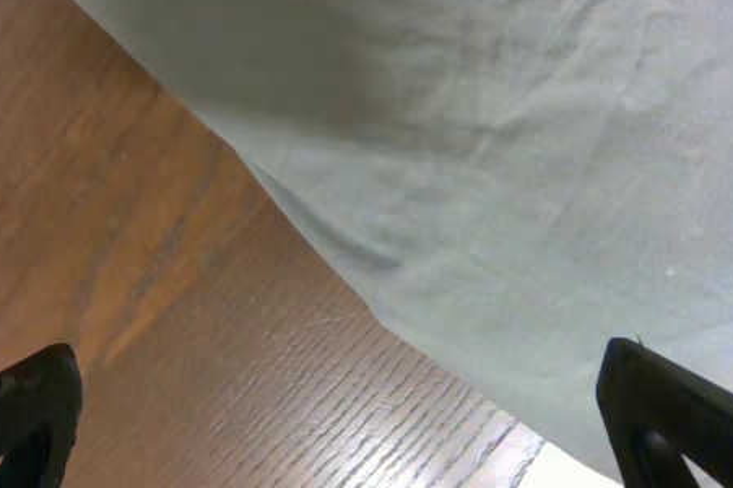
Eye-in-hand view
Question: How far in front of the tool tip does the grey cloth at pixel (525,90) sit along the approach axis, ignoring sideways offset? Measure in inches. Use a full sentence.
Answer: Only counting the approach direction, the grey cloth at pixel (525,90) is forward of the fingertip plane by 4.4 in.

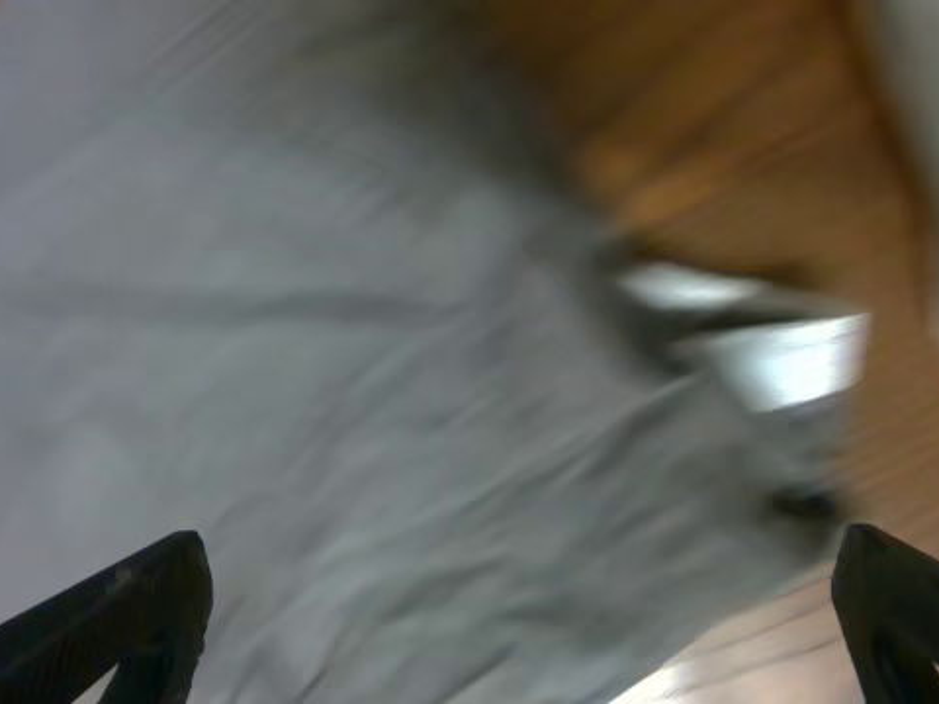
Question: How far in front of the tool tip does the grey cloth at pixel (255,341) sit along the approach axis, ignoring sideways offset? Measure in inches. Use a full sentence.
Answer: Only counting the approach direction, the grey cloth at pixel (255,341) is forward of the fingertip plane by 5.2 in.

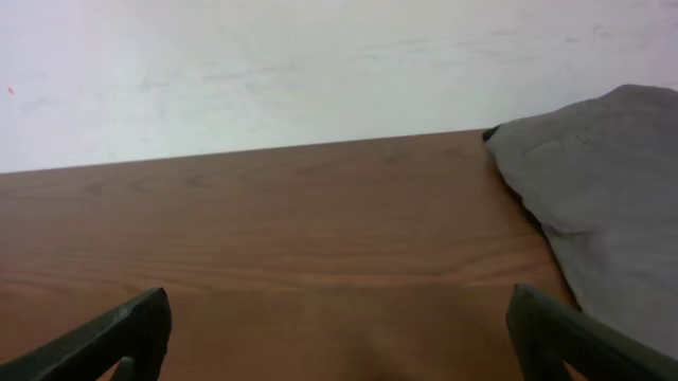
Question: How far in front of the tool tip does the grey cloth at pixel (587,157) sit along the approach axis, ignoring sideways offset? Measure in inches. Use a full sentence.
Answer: Only counting the approach direction, the grey cloth at pixel (587,157) is forward of the fingertip plane by 11.1 in.

